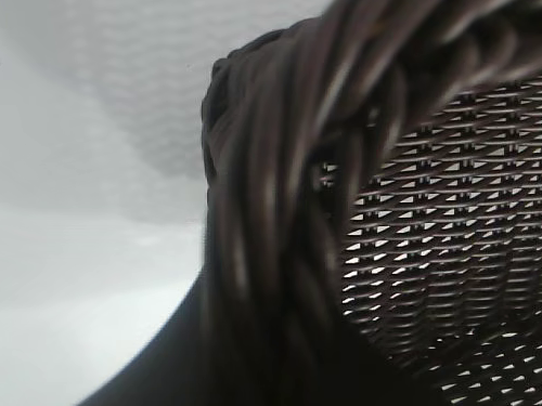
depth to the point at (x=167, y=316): 29 cm
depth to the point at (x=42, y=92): 23 cm
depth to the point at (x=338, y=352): 8 cm
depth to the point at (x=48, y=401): 28 cm
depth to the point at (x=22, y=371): 27 cm
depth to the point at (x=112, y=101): 24 cm
